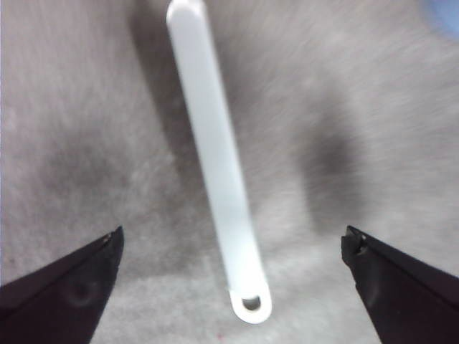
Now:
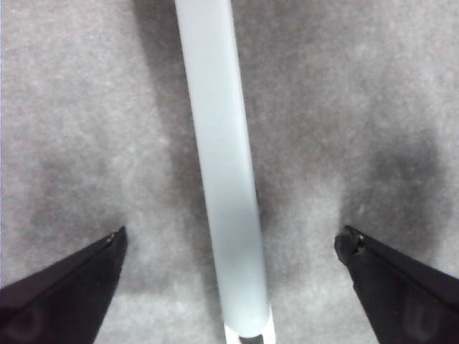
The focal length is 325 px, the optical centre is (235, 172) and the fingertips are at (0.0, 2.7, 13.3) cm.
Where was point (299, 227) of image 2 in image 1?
[279, 213]
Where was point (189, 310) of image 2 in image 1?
[202, 285]
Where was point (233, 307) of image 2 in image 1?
[235, 275]
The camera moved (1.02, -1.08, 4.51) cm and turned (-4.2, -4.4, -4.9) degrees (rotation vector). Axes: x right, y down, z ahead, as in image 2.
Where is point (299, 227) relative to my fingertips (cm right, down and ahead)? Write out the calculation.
Match in image 1: (279, 213)
Lens distortion: small
With the camera's turn undone = (279, 213) rotated by (4.2, 4.4, 4.9) degrees = (302, 194)
Shift in y = 194 - 227 = -33 px
Pixels from centre = 194 - 172 = 22 px
Depth = (focal length · move down - pixels from centre · move ahead) / shift = (325 · (-1.08) - 22 · 4.51) / (-33) = (-351 - 99.22) / (-33) = -450.22 / (-33) = 13.6 cm
Right of the camera = (x - centre x) · depth / focal length = (299 - 235) · 13.6 / 325 = 2.7 cm
Down from the camera = (y - centre y) · depth / focal length = (227 - 172) · 13.6 / 325 = 2.3 cm
Offset = (right, down, depth) - fingertips = (2.7, 2.3, 13.6) - (0.0, 2.7, 13.3) = (2.7, -0.4, 0.3) cm
Between the fingers? maybe
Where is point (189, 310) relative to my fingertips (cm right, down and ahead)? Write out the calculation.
Match in image 1: (202, 285)
Lens distortion: small
With the camera's turn undone = (202, 285) rotated by (4.2, 4.4, 4.9) degrees = (219, 256)
Shift in y = 256 - 310 = -54 px
Pixels from centre = 256 - 172 = 84 px
Depth = (focal length · move down - pixels from centre · move ahead) / shift = (325 · (-1.08) - 84 · 4.51) / (-54) = (-351 - 378.84) / (-54) = -729.84 / (-54) = 13.5 cm
Right of the camera = (x - centre x) · depth / focal length = (189 - 235) · 13.5 / 325 = -1.9 cm
Down from the camera = (y - centre y) · depth / focal length = (310 - 172) · 13.5 / 325 = 5.7 cm
Offset = (right, down, depth) - fingertips = (-1.9, 5.7, 13.5) - (0.0, 2.7, 13.3) = (-1.9, 3.0, 0.2) cm
Between the fingers? no
